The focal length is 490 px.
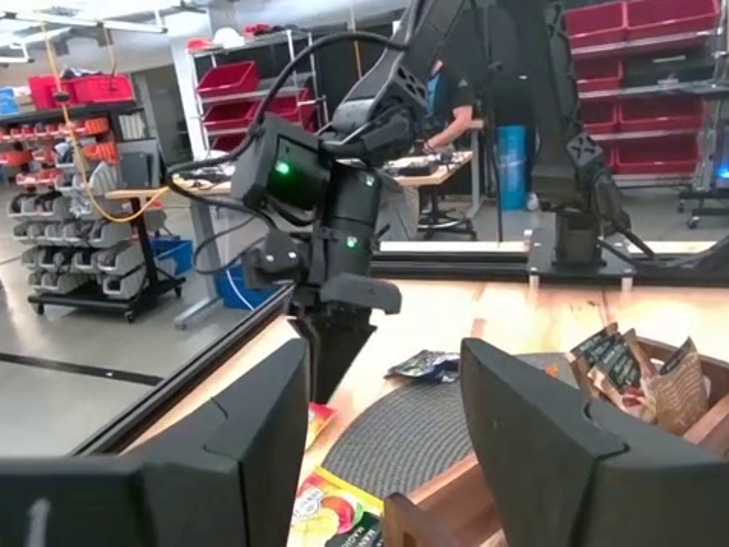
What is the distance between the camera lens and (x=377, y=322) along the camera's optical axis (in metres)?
0.59

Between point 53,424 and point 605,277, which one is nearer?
point 605,277

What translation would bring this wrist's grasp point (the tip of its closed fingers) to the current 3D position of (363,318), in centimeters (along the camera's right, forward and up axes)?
(-0.6, 28.7, -1.6)

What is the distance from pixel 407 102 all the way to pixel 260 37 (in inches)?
194.60

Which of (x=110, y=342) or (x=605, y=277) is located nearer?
(x=605, y=277)

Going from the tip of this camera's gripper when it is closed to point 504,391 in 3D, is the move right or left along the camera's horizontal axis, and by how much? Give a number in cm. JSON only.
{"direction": "right", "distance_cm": 1.8}

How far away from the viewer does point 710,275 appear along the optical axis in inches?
23.27

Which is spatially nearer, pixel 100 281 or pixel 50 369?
pixel 50 369

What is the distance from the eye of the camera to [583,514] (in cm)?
6.3

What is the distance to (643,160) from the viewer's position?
3.77m

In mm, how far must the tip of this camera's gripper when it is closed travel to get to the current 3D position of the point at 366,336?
302

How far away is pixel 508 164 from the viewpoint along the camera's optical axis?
12.967ft

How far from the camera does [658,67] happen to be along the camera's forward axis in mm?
3556

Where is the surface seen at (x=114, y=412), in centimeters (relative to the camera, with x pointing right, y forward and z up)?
(-102.8, 196.2, -57.2)

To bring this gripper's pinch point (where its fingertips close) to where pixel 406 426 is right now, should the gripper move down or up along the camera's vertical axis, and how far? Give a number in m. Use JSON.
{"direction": "down", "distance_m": 0.104}

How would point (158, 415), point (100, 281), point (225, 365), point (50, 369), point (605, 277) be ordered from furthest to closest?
point (100, 281)
point (50, 369)
point (605, 277)
point (225, 365)
point (158, 415)

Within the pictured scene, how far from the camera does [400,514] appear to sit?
24.2cm

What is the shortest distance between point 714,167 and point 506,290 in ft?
12.06

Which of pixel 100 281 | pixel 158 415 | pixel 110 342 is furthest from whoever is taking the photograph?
pixel 100 281

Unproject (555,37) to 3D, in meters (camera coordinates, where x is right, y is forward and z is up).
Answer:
(0.202, 0.531, 0.251)

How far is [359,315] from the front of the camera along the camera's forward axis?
39.5 cm

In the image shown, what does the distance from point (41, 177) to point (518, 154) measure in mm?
3299

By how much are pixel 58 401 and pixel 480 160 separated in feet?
10.95

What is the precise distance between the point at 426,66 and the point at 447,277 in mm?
325

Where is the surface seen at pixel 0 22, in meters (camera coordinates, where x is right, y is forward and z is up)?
(-3.329, 4.326, 2.301)

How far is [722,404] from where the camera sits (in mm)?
314

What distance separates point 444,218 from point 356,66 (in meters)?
1.93
